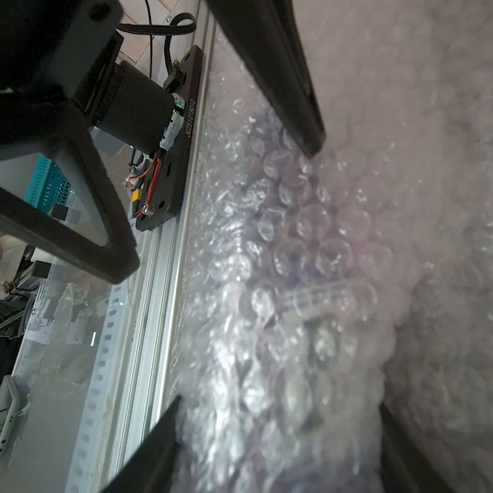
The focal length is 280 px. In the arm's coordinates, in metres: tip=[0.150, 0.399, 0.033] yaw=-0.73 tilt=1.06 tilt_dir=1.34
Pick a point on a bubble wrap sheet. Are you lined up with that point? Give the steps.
Bubble wrap sheet: at (480, 220)
Spot straight below the gripper: (311, 397)
Offset right in the image ≈ 0.068 m
Offset up in the image ≈ 0.049 m
Image right, in the arm's axes = (cos(yaw), sin(yaw)) = (cos(-0.73), sin(-0.73)) = (0.745, -0.667)
Image up, in the arm's axes = (-sin(yaw), cos(yaw)) = (0.667, 0.745)
Move = offset right × image right + offset up × image up = 0.068 × (0.745, -0.667) + 0.049 × (0.667, 0.745) = (0.083, -0.009) m
Goal = tip + move = (0.150, 0.399) + (0.083, -0.009) = (0.233, 0.390) m
Length of the move = √(0.083² + (-0.009)²) = 0.083 m
Lined up (within 0.02 m)? 0.083 ≥ 0.02, so no
